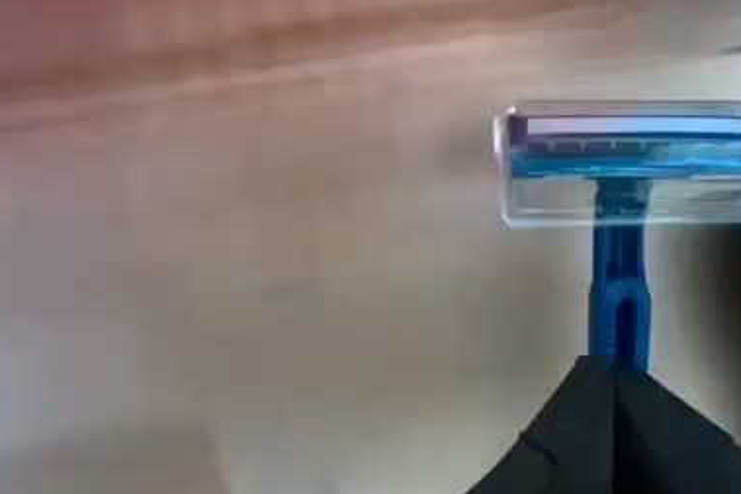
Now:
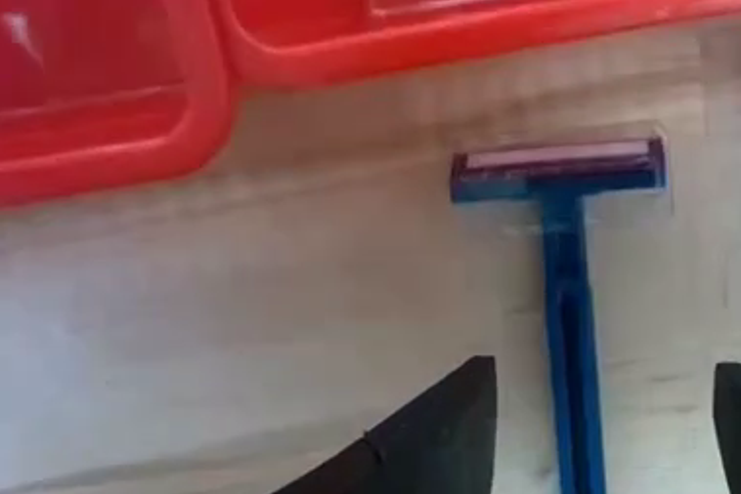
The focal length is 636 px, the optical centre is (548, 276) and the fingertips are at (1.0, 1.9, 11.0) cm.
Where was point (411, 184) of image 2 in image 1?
[125, 126]
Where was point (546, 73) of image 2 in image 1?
out of view
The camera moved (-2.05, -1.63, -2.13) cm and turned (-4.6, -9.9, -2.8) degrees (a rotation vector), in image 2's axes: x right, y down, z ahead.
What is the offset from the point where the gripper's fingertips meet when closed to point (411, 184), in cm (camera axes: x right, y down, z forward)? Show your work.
Match in image 1: (125, 126)
Lens distortion: small
Corrected for the turn = (125, 126) rotated by (4.6, 9.9, 2.8) degrees = (269, 71)
Shift in x = 269 - 411 = -142 px
Pixels from centre = 269 - 548 = -279 px
Depth = (focal length * move right - pixels from centre * move ahead) / shift = (636 * (-2.05) - (-279) * (-2.13)) / (-142) = (-1303.8 - 594.27) / (-142) = -1898.07 / (-142) = 13.4 cm
Right of the camera = (x - centre x) * depth / focal length = (411 - 548) * 13.4 / 636 = -2.9 cm
Down from the camera = (y - centre y) * depth / focal length = (184 - 276) * 13.4 / 636 = -1.9 cm
Offset = (right, down, depth) - fingertips = (-2.9, -1.9, 13.4) - (1.0, 1.9, 11.0) = (-3.9, -3.8, 2.4) cm
Between the fingers? no
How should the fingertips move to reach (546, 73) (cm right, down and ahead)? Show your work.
Match in image 1: out of view, so can't triangulate
Depth by eye: about 12.9 cm
Right of the camera = (x - centre x) * depth / focal length = (546 - 548) * 12.9 / 636 = 0.0 cm
Down from the camera = (y - centre y) * depth / focal length = (73 - 276) * 12.9 / 636 = -4.1 cm
Offset = (right, down, depth) - fingertips = (0.0, -4.1, 12.9) - (1.0, 1.9, 11.0) = (-1.0, -6.0, 1.9) cm
Between the fingers? no
